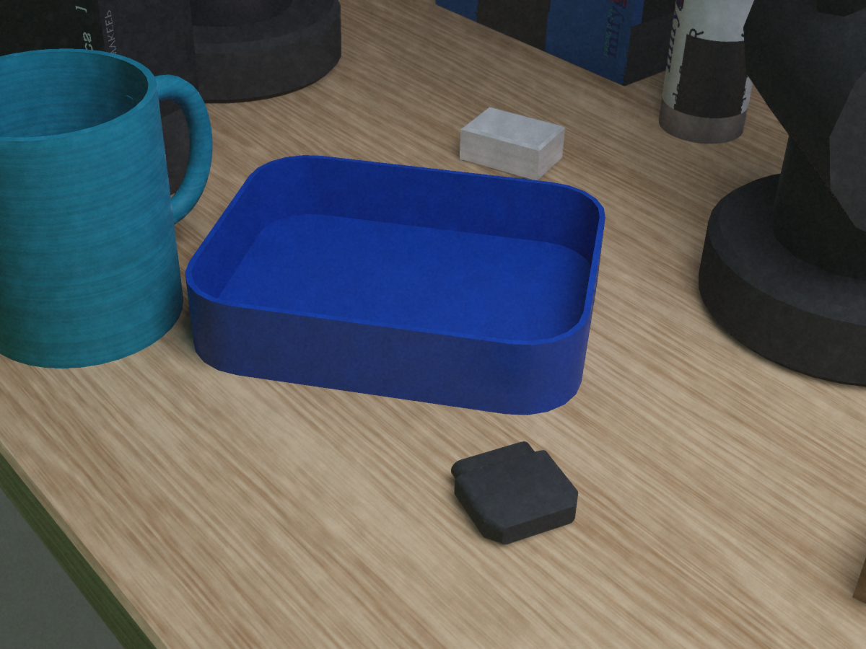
Query: Does the tray at pixel (401,275) or the mug at pixel (90,205) sit farther from the camera?
Result: the tray
Query: Let me know the depth of the plug at pixel (514,492). Measure in millimeters. No need to be exact.
Result: 387 millimetres
Query: The block at pixel (512,143) is how far from the camera, in millimeters? No need to be exact.
Result: 579 millimetres
Query: Depth estimate for the point at (475,502), please. Measure in millimeters. No need to be exact.
Result: 384 millimetres
Query: How far back is the point at (147,340) relative to the point at (200,490), as seen by the camera, in millimeters? No need to be exact.
Result: 64 millimetres
Query: What's the range from the camera to the point at (501,300), in millimeters? No need to be exact.
Result: 492 millimetres
